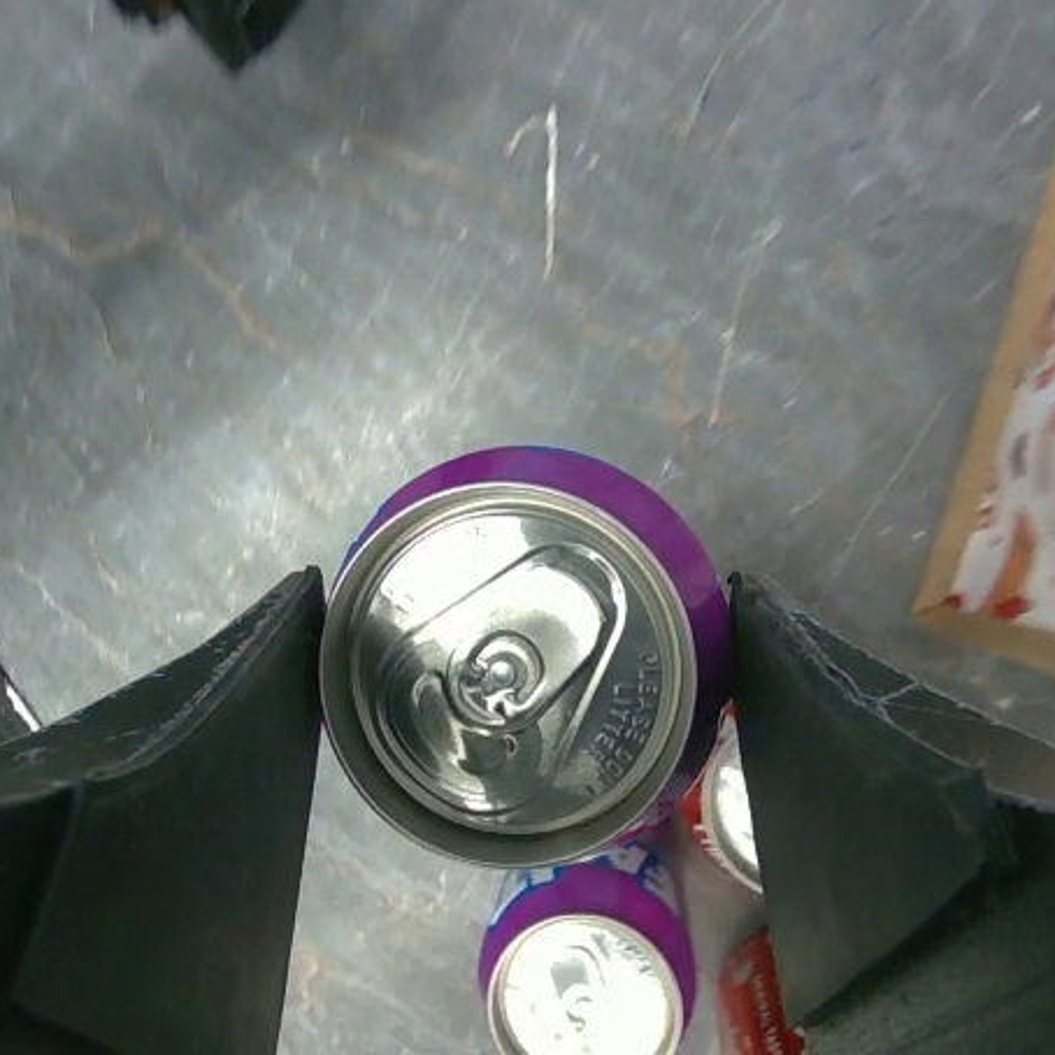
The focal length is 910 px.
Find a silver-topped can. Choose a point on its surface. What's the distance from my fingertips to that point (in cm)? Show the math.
Where the fingertips would meet: pixel (532, 603), depth: about 14.9 cm
Silver-topped can: pixel (526, 642), depth: about 12.7 cm
Ahead = object depth - fingertip depth = 12.7 - 14.9 = -2.2 cm
Right of the fingertips: about -0.1 cm
Down from the fingertips: about 0.3 cm
Straight-line distance = sqrt(ahead^2 + right^2 + down^2) = sqrt((-2.2)^2 + (-0.1)^2 + 0.3^2) = 2.2 cm
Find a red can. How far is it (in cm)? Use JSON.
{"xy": [754, 1018], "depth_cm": 30.8}
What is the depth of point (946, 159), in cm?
35.1
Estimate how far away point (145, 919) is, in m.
0.07
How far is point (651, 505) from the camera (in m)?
0.13
